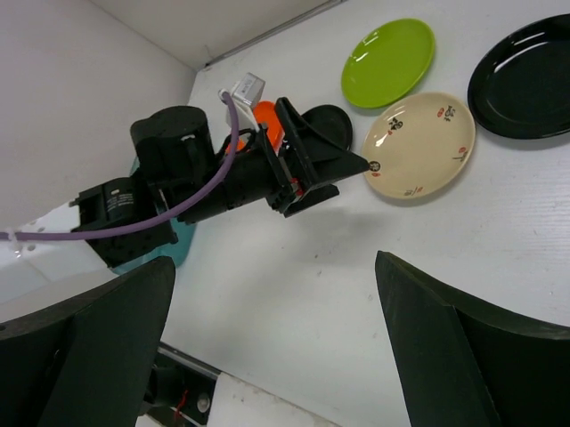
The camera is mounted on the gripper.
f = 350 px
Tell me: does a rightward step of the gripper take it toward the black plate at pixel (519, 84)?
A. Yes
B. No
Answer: A.
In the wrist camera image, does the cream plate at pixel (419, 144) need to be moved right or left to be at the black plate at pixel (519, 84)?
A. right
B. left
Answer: A.
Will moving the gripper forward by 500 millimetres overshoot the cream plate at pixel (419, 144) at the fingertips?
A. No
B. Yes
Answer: B.
